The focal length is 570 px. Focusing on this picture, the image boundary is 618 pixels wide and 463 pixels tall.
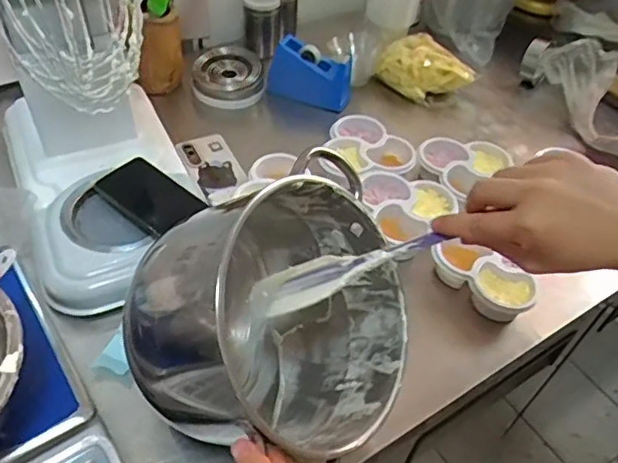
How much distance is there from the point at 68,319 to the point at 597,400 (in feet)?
4.401

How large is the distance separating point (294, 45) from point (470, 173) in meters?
0.355

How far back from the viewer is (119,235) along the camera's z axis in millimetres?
703

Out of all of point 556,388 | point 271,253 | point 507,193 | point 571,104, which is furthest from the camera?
point 556,388

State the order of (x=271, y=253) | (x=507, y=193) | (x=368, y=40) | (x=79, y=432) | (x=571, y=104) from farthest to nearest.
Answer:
(x=571, y=104) > (x=368, y=40) > (x=271, y=253) > (x=79, y=432) > (x=507, y=193)

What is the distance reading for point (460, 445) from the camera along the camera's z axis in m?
1.347

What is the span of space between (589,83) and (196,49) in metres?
0.700

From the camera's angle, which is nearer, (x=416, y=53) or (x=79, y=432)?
(x=79, y=432)

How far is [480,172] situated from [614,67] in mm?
383

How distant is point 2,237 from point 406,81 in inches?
26.24

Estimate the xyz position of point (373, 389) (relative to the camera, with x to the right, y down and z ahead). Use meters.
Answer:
(0.061, 0.150, 0.534)

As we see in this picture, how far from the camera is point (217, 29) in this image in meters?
1.094

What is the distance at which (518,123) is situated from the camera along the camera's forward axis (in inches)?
37.09

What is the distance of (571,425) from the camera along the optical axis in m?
1.411

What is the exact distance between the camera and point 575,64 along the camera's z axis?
992 mm

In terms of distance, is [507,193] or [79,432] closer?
[507,193]

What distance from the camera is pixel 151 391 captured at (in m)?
0.500

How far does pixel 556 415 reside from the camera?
1.422 meters

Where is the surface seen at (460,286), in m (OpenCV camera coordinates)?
(0.194, 0.070, 0.723)

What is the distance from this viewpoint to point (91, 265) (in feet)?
2.207

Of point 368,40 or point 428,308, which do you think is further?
point 368,40

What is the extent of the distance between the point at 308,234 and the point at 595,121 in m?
0.706

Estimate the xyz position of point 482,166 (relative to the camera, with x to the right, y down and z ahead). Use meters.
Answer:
(0.264, -0.098, 0.860)
